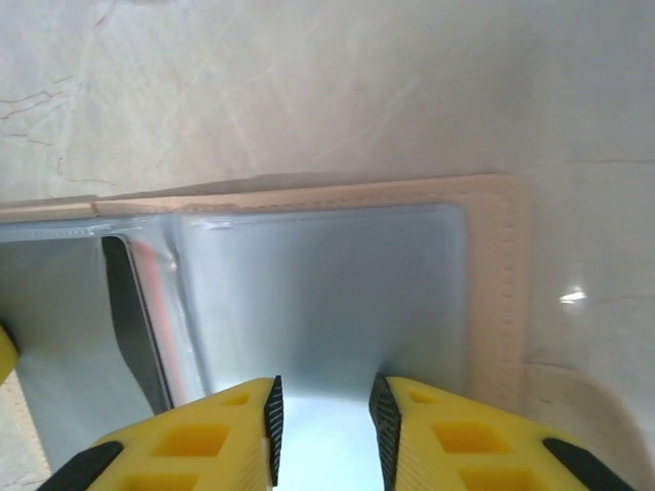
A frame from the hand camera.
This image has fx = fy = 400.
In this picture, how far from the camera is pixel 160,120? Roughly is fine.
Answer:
About 9 cm.
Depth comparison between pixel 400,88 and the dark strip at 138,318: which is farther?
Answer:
The dark strip at 138,318.
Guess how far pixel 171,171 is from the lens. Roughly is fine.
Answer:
About 9 cm.
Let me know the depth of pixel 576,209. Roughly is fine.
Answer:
About 7 cm.
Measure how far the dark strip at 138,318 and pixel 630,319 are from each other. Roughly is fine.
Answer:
About 12 cm.
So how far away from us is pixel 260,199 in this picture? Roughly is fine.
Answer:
About 9 cm.
